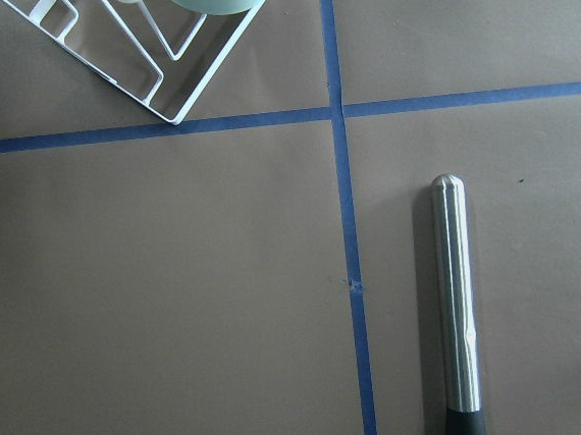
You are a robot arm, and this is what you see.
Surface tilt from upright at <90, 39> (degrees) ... 88
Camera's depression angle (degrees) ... 88
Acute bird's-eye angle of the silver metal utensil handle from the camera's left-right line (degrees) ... 86
